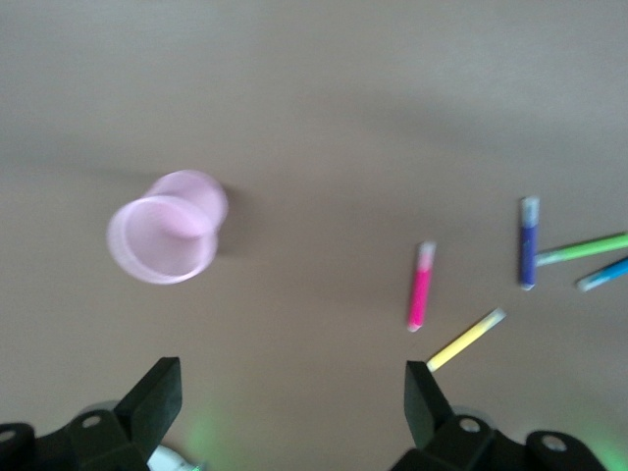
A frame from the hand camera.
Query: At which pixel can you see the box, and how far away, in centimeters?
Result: The camera can't see the box from here.
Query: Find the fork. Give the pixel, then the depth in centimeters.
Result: I'd need a view that shows the fork, and this one doesn't.
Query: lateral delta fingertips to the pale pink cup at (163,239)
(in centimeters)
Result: 16.3 centimeters left
